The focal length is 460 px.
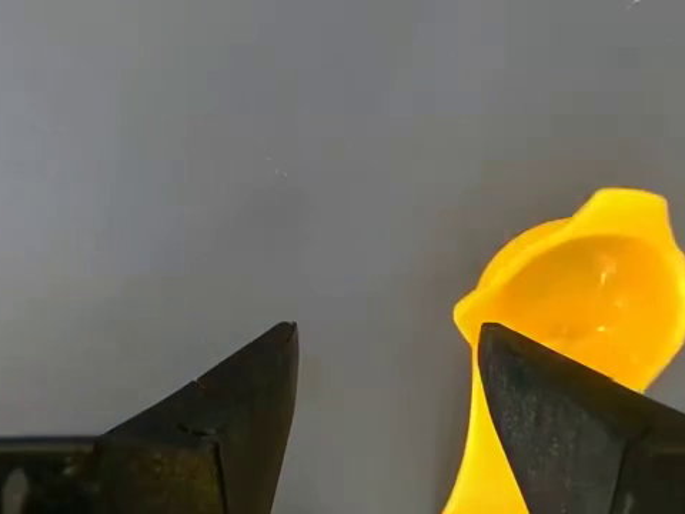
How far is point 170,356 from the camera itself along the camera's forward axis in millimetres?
148

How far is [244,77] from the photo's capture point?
0.375 ft

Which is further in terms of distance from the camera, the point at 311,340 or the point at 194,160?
the point at 311,340

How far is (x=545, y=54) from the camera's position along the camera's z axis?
0.376 ft

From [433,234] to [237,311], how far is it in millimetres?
63

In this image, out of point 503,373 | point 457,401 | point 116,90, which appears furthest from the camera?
point 457,401

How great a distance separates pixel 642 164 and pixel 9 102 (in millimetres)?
167

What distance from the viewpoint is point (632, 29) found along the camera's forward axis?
11.3cm

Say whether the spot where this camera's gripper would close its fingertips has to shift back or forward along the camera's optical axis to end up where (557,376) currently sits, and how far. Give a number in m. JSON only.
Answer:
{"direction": "back", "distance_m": 0.034}

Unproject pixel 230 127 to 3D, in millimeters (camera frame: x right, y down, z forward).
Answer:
(-29, -33, 119)

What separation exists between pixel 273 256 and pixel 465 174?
5.9 centimetres

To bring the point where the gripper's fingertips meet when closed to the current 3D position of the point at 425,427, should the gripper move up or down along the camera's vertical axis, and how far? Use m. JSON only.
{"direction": "down", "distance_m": 0.041}

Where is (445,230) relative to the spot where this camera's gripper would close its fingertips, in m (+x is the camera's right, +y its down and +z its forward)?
(0.018, -0.028, 0.024)

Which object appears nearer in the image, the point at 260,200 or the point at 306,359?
the point at 260,200

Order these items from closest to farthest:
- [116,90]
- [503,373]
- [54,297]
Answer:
[503,373] < [116,90] < [54,297]

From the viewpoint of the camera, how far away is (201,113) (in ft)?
0.386

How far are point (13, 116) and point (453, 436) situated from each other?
0.549 ft

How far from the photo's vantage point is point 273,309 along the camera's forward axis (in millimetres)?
142

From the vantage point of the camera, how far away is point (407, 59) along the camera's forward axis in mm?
114

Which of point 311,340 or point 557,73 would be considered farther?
point 311,340

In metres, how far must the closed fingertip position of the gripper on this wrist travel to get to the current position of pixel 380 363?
0.046

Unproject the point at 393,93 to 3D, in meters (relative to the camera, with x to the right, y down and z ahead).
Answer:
(0.013, -0.041, 0.117)

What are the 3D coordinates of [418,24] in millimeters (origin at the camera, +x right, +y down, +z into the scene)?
(18, -56, 111)

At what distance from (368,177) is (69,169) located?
79 mm

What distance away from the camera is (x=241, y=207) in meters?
0.128

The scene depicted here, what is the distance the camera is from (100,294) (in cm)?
13.8

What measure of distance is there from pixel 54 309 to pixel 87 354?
0.059 ft
